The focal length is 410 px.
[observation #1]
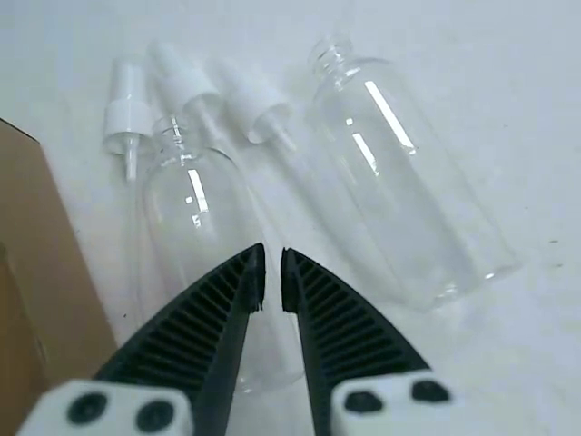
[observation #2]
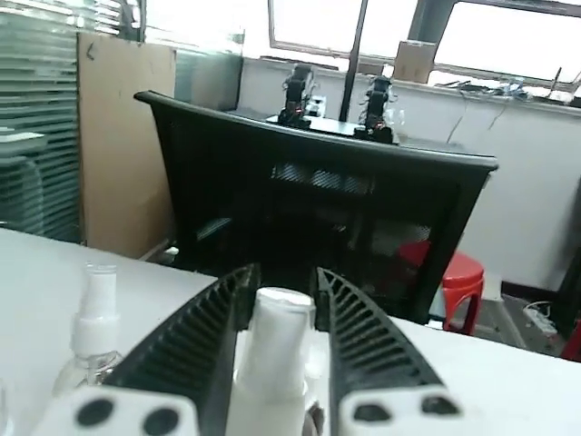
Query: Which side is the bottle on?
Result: left
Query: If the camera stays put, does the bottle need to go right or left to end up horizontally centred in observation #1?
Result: left
